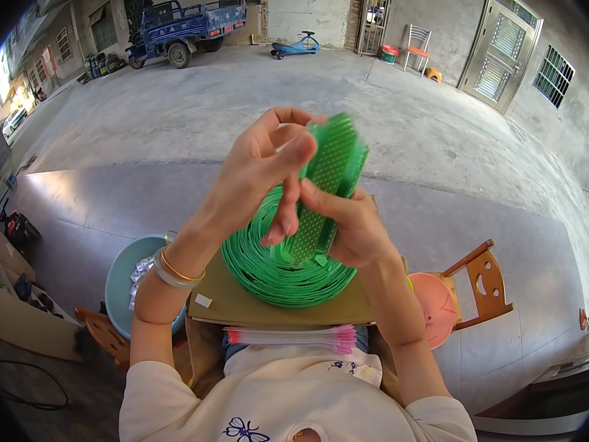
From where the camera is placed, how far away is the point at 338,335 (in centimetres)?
39.2

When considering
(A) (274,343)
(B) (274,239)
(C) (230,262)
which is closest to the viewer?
(B) (274,239)

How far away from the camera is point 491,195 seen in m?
1.30

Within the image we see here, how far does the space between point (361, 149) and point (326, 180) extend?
38mm

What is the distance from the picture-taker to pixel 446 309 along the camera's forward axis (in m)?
0.58

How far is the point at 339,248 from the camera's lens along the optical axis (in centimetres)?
20.6

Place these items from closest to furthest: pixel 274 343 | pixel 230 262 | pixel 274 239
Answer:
pixel 274 239 < pixel 274 343 < pixel 230 262

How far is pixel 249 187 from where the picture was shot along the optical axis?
0.16 meters

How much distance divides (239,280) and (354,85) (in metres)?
2.51

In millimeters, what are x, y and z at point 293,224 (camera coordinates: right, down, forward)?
(-1, 2, 166)

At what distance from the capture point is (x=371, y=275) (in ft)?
0.73

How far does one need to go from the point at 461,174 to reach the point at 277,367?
186.7 cm

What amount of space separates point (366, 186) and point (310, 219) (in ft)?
3.85

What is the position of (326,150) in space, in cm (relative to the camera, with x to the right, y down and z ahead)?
(2.5, -5.6, 17.1)

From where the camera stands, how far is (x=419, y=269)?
98.2cm

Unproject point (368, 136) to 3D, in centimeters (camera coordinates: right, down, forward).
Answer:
(56.6, -65.5, 159.1)

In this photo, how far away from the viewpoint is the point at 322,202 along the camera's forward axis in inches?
6.95

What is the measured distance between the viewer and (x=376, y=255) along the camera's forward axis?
0.639 feet

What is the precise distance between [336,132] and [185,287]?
216 mm

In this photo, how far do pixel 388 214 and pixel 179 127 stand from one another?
1766mm

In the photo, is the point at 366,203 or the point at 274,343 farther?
the point at 274,343
